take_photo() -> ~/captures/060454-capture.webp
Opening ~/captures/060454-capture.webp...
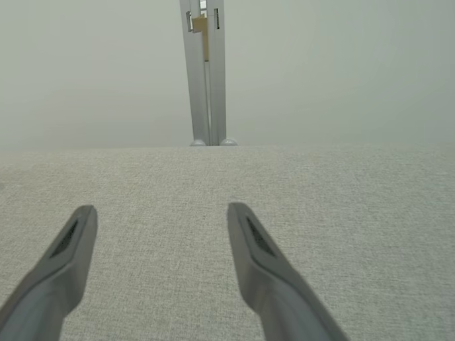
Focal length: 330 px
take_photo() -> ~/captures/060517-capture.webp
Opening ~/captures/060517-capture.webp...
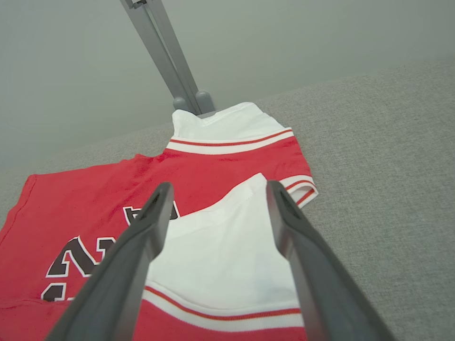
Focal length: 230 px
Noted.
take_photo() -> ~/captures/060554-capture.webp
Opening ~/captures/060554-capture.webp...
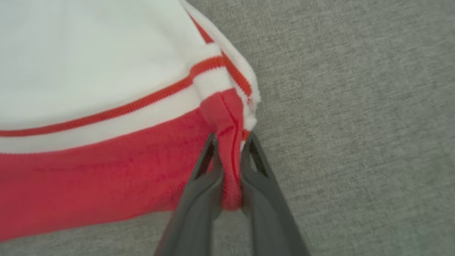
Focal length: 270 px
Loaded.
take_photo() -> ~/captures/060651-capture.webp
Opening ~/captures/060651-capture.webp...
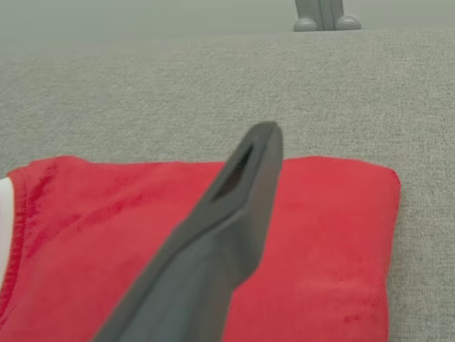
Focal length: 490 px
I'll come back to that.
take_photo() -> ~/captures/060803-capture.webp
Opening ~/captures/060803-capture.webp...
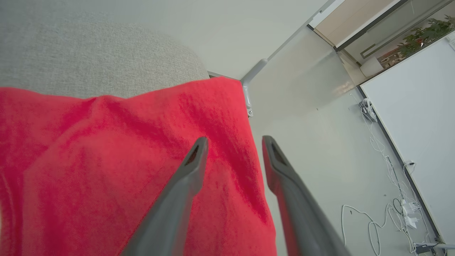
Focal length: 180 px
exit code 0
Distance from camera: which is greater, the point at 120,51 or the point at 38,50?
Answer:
the point at 120,51
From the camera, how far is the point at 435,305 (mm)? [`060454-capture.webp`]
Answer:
226mm
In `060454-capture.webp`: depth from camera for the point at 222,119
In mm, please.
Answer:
733mm
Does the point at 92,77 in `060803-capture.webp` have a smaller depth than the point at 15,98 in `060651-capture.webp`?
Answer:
yes
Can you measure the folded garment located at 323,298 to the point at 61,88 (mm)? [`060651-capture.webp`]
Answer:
336mm
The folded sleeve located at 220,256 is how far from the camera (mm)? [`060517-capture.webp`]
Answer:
201mm
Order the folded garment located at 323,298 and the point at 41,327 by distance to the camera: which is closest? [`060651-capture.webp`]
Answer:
the folded garment located at 323,298
